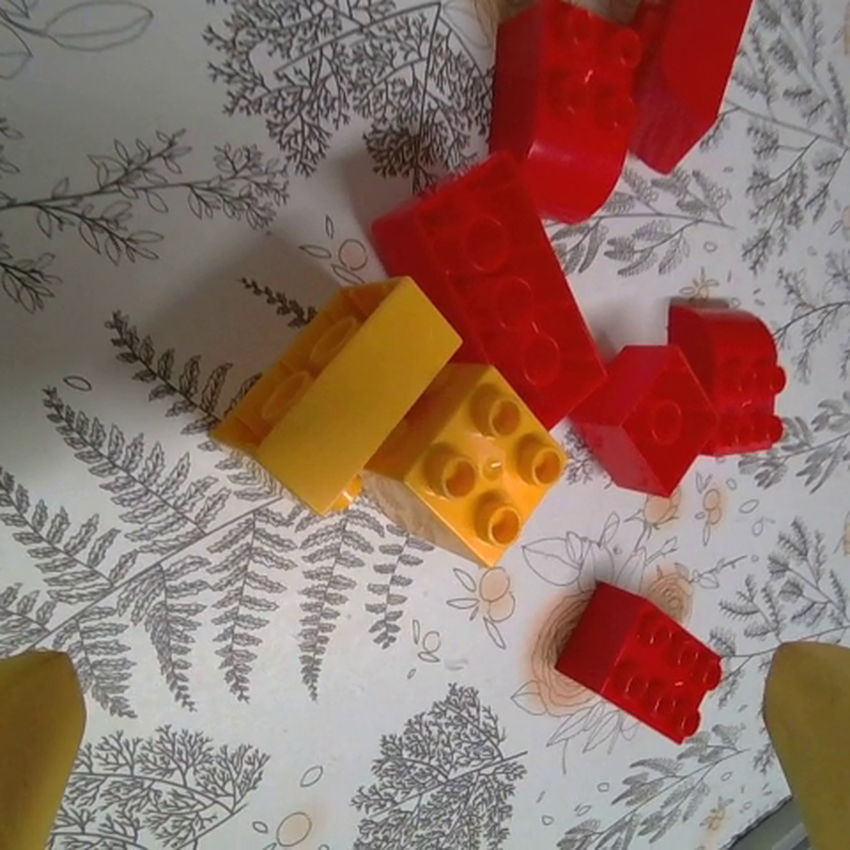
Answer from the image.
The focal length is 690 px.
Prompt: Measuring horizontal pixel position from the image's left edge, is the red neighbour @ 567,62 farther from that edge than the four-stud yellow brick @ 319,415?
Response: Yes

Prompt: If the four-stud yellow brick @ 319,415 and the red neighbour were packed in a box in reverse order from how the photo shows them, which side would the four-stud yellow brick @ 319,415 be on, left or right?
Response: Right

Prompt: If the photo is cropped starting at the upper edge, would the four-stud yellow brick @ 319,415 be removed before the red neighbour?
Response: No

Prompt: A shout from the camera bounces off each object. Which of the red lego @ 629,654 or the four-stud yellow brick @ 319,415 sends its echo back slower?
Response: The red lego

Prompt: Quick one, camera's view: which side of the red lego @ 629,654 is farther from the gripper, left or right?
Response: Right

